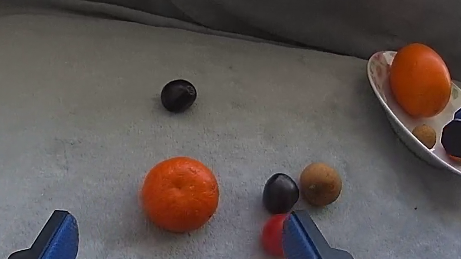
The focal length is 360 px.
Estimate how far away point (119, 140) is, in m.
0.23
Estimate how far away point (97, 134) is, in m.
0.23
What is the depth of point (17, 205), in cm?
18.0
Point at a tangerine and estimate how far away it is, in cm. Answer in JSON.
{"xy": [179, 194], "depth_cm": 18.0}
